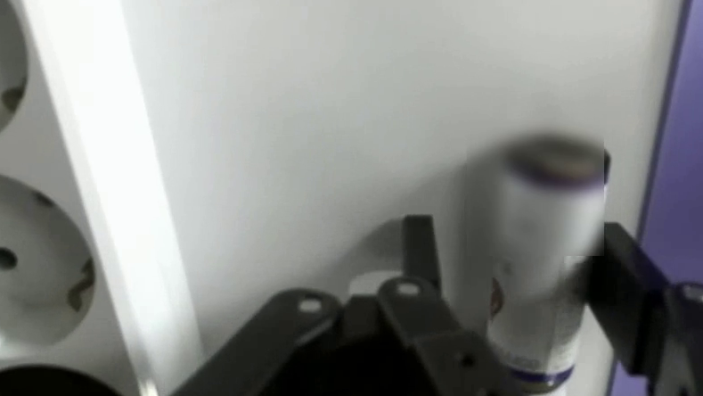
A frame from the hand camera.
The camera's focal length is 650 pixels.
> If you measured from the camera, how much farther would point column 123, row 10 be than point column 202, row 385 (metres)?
The distance from the camera to point column 123, row 10 minus the distance to point column 202, row 385 comes out to 0.052 m.
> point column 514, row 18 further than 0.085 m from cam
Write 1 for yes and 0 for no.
1
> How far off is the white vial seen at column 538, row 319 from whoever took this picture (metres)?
The range from the camera to the white vial seen at column 538, row 319 is 0.160 m.
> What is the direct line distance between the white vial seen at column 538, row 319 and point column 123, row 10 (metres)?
The Euclidean distance from the white vial seen at column 538, row 319 to point column 123, row 10 measures 0.122 m.
